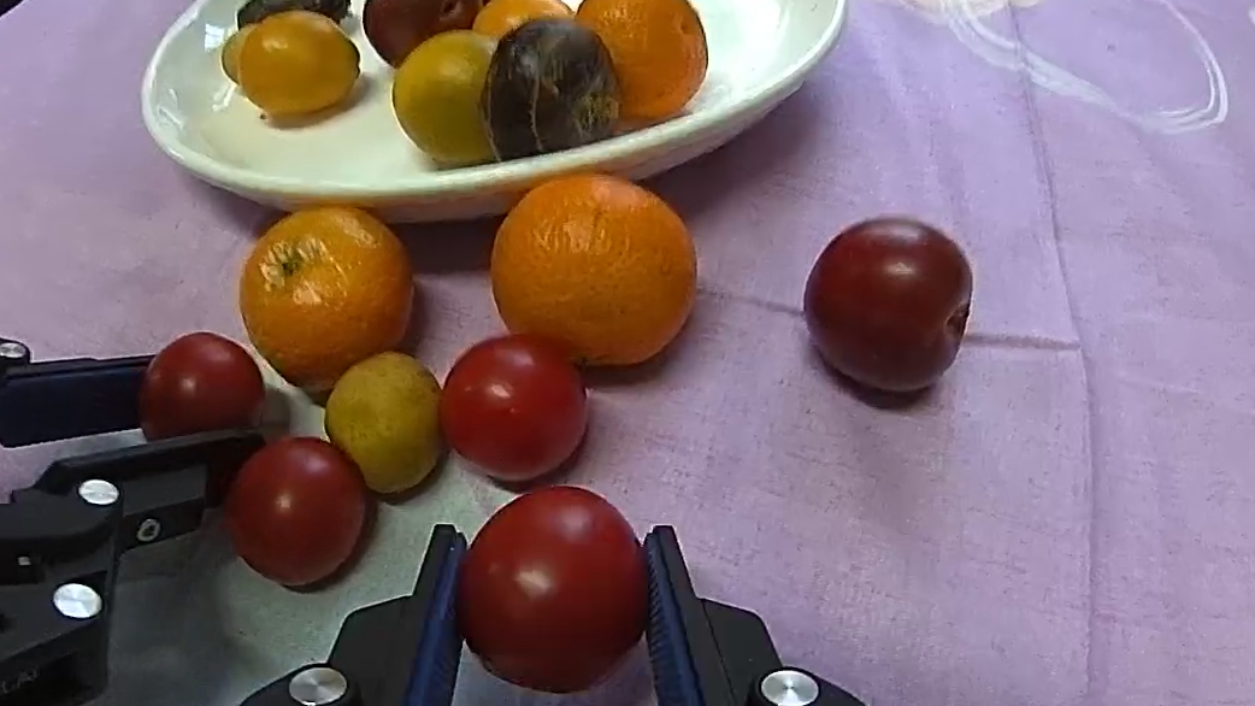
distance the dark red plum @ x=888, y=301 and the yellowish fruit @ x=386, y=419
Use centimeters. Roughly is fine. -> 11 cm or so.
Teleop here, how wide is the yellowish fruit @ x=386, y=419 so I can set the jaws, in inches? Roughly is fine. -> About 1 in across.
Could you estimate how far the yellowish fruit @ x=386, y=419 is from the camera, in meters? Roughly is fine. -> 0.15 m from the camera.
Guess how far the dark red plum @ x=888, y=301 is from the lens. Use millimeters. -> It's about 143 mm away.
